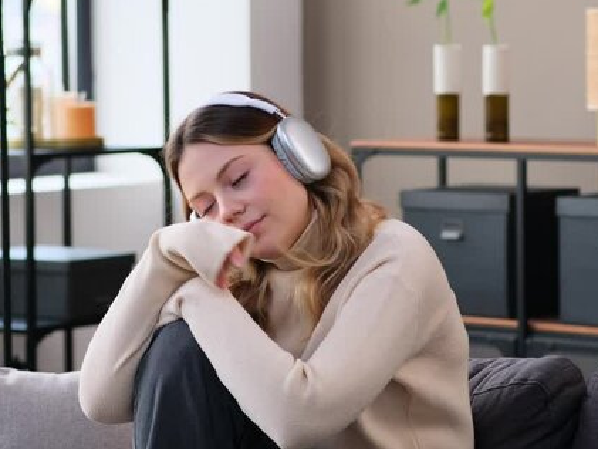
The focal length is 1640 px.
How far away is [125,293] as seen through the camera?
2368 mm

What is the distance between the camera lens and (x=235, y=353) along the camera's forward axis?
2190 millimetres

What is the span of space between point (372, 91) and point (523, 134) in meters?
0.60

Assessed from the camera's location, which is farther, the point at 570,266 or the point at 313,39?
the point at 313,39

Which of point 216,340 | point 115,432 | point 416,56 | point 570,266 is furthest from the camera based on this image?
point 416,56

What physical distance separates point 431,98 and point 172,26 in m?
0.93

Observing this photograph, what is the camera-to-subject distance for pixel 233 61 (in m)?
5.39

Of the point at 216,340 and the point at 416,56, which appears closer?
the point at 216,340

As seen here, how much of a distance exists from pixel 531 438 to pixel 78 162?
351 cm

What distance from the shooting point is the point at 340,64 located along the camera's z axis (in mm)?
5500

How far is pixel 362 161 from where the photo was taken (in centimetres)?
475

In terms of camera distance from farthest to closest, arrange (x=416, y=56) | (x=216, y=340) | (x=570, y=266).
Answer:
(x=416, y=56) → (x=570, y=266) → (x=216, y=340)

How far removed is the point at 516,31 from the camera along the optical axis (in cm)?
503

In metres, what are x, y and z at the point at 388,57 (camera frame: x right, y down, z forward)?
(0.29, -0.54, 5.37)

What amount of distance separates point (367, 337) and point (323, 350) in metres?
0.06

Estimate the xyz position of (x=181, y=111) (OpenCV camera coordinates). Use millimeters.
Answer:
(-393, -377, 5480)

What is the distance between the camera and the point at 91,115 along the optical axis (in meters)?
4.75

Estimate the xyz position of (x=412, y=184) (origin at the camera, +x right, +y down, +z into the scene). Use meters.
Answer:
(0.37, -0.13, 5.35)

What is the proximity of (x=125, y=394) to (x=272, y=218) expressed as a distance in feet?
1.08

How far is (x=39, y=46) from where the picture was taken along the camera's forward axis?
185 inches

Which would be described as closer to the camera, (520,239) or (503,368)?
(503,368)

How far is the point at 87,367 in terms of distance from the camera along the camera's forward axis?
2.43 m

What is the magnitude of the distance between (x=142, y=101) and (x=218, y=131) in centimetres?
332
